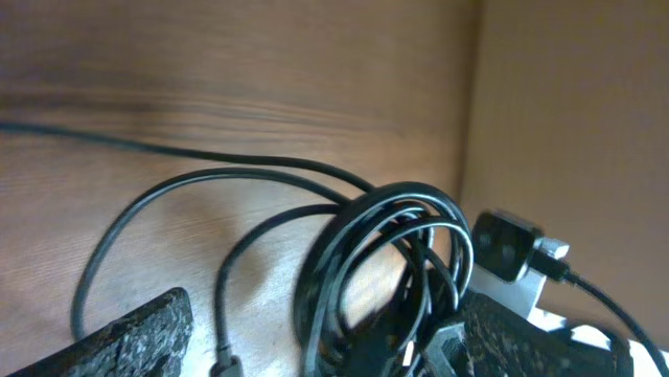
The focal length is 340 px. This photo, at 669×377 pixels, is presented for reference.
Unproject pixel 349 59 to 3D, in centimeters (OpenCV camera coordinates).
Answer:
(1.7, -16.1, 42.1)

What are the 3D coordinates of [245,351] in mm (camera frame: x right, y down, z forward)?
(-95, 169, 352)

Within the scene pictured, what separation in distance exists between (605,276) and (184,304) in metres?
0.969

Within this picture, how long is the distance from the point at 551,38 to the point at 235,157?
851mm

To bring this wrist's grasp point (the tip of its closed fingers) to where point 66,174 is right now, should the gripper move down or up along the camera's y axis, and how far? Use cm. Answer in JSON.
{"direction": "up", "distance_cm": 4.3}

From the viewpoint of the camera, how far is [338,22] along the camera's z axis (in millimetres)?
392

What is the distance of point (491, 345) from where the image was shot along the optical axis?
0.278 ft

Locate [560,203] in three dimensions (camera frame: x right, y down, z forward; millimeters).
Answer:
(550, 35, 823)

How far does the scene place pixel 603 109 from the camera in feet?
2.480

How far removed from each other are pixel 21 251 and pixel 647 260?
3.317 ft

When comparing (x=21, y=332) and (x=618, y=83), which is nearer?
(x=21, y=332)

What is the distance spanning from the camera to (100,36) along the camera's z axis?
0.692 ft

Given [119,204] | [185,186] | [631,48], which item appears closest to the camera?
[119,204]

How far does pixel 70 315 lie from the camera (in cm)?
22.0

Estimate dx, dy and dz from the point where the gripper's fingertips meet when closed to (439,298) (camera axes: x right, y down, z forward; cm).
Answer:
(6.1, 3.0, 10.2)

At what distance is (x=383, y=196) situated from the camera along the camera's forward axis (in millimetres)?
162

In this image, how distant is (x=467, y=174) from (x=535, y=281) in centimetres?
74.4

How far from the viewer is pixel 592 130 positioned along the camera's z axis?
0.772 m

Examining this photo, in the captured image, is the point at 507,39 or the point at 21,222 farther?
the point at 507,39

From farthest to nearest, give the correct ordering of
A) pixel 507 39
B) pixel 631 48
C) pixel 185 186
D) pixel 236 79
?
pixel 507 39, pixel 631 48, pixel 236 79, pixel 185 186

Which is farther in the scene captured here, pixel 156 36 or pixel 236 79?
pixel 236 79

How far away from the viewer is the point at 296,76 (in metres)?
0.352

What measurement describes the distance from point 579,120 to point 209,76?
0.846 m

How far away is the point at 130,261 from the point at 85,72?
0.130 metres

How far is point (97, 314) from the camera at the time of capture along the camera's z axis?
234mm

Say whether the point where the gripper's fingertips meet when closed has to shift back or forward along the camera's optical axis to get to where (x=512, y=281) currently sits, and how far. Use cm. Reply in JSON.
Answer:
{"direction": "forward", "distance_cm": 14.6}

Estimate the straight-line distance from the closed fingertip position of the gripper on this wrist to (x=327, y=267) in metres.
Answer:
0.059
